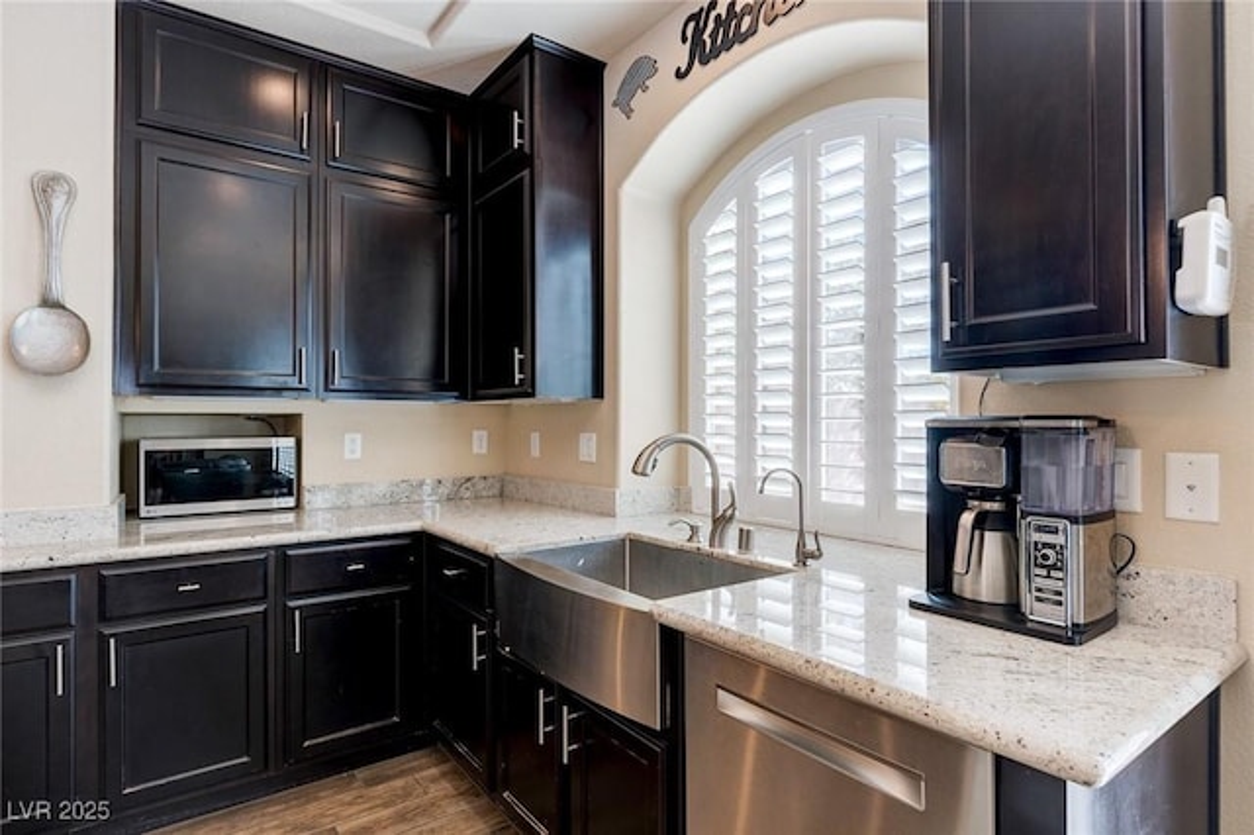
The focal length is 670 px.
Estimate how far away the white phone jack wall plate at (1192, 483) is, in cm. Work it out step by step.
Endpoints: (1192, 452), (1192, 522)
True size ≈ 12.3 cm
Apparent size = 522 − 452 = 70 px
Depth = focal length × true size ÷ apparent size = 670 × 12.3 ÷ 70 = 117.7 cm
